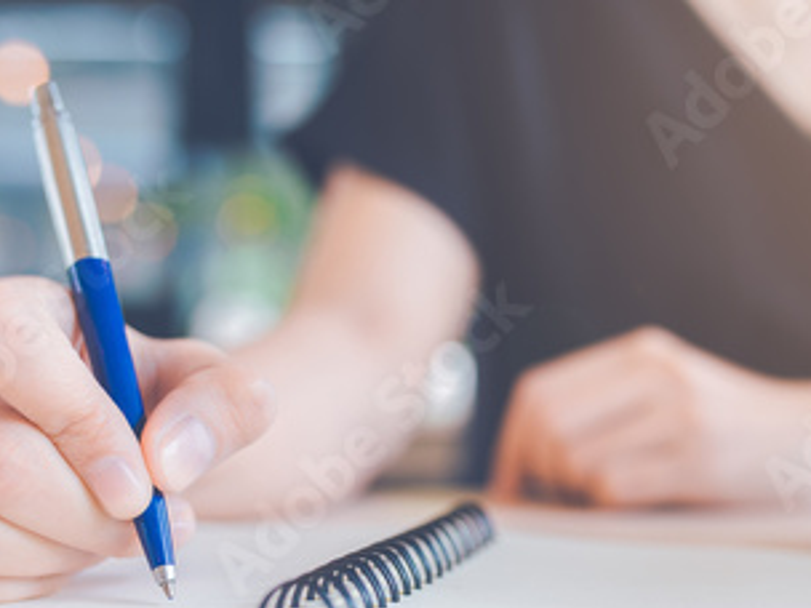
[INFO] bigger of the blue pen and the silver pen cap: The blue pen
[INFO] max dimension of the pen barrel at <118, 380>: 7.9 centimetres
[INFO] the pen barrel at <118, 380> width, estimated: 0.9 centimetres
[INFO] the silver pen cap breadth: 1.1 centimetres
